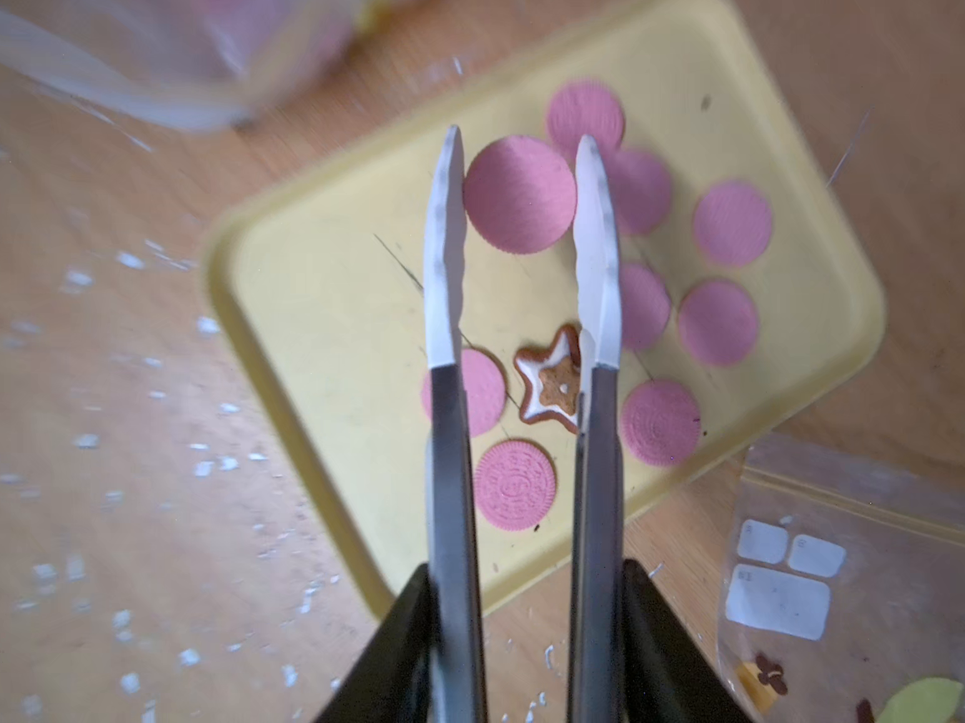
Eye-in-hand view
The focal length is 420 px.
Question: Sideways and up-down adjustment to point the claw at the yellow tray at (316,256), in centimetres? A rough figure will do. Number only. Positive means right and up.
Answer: [-11, 3]

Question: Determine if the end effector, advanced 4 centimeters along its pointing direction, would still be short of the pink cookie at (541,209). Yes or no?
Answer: yes

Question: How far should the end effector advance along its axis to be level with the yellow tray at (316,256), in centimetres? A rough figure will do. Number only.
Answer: 15

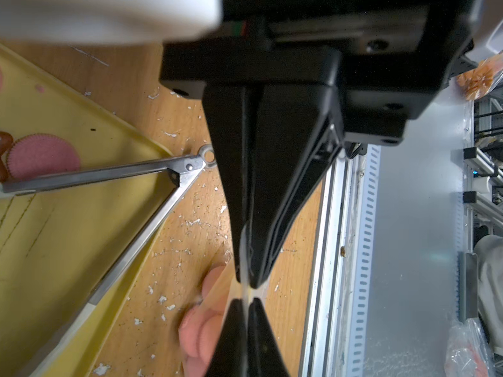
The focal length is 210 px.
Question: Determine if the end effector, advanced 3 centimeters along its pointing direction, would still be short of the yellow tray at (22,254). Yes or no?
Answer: yes

